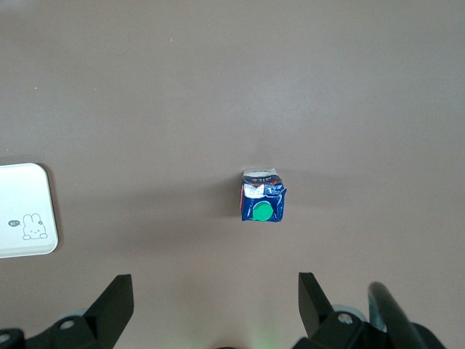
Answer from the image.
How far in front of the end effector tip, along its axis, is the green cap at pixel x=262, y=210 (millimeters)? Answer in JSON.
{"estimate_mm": 293}

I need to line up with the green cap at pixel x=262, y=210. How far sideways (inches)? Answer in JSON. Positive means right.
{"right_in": 2.4}

